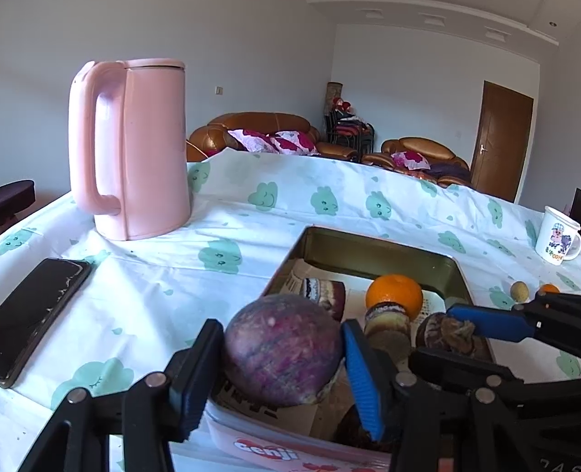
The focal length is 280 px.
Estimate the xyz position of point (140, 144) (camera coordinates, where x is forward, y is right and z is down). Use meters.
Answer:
(0.263, -0.163, -0.104)

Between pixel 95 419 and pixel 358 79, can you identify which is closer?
pixel 95 419

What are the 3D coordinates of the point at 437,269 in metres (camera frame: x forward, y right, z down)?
(0.241, 0.141, 0.030)

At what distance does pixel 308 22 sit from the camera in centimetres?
332.2

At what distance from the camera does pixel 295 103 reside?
3.706 metres

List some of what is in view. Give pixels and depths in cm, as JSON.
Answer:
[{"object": "mottled purple fruit", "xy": [283, 348], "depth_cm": 9.0}]

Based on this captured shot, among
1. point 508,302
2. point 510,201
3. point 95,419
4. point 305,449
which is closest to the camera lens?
point 95,419

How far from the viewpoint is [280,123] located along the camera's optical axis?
316.7 centimetres

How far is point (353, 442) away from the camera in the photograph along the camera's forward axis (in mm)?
101

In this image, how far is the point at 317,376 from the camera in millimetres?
90

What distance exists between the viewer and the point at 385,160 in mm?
3346

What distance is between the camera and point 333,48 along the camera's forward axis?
408.1cm

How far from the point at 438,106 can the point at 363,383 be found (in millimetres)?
4623

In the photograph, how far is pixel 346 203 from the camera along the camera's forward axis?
1.447 feet

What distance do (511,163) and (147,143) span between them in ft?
15.337

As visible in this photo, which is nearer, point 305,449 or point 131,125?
point 305,449

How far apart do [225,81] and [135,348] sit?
307.3 centimetres

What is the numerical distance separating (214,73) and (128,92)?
2.781 m
